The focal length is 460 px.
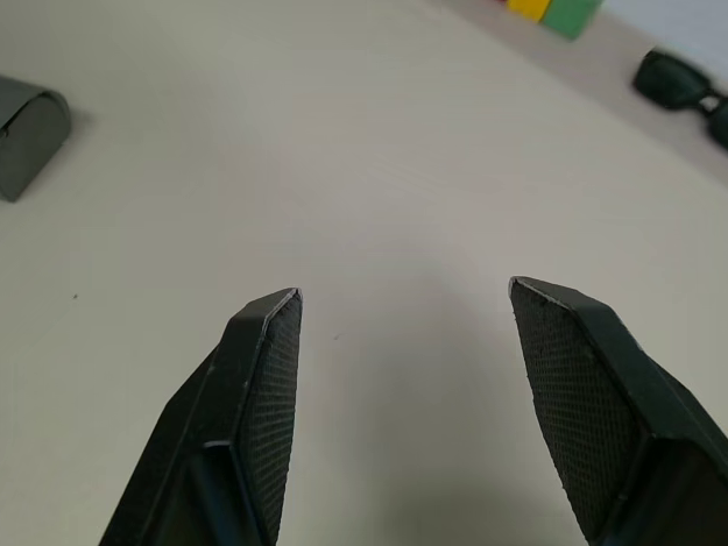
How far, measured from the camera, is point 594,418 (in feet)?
0.218

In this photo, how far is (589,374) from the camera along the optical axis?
0.068 metres

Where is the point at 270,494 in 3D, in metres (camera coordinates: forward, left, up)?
(0.070, 0.014, -0.034)

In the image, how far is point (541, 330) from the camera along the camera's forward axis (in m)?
0.086

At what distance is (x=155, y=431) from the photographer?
61 millimetres

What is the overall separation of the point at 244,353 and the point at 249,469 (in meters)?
0.016

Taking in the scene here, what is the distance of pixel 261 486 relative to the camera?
6.6 cm

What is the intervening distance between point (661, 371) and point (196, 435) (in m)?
0.063

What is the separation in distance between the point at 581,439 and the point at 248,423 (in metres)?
0.050

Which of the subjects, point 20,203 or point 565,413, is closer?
point 565,413

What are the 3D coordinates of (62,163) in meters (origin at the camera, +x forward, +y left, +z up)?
(0.237, 0.157, 0.057)

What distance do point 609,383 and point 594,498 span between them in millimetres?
18

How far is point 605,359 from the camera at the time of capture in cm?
6.5

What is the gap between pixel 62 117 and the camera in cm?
23.9

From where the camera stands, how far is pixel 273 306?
0.267 ft

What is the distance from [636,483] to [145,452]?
0.064 m

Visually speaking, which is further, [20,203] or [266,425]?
[20,203]

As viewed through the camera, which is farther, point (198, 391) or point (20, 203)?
point (20, 203)

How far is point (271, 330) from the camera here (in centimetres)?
7.6

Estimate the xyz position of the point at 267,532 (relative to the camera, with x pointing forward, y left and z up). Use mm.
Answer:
(68, 15, -39)
